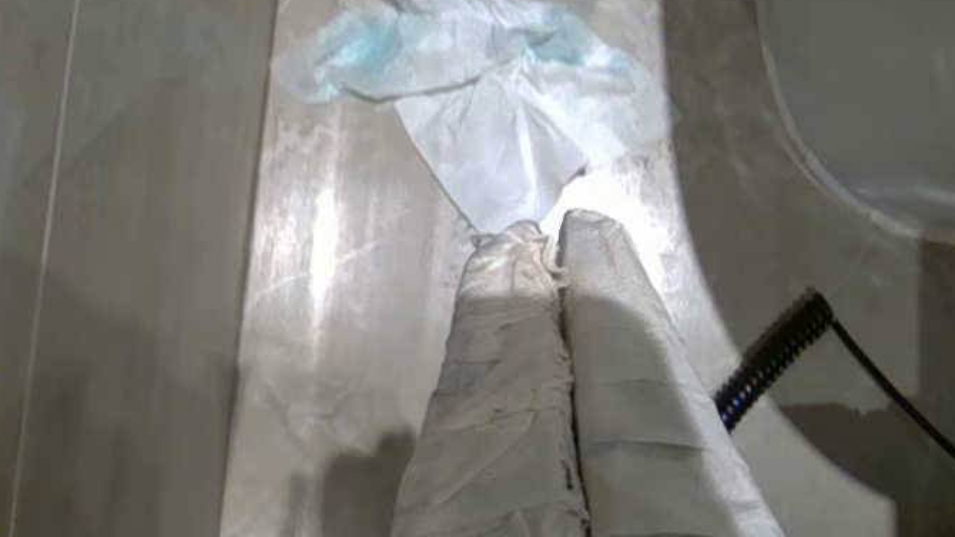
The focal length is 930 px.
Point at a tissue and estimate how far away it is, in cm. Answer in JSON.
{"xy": [528, 103], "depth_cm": 64.6}
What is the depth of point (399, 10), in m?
0.653
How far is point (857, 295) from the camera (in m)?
0.644
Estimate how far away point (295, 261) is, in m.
0.647
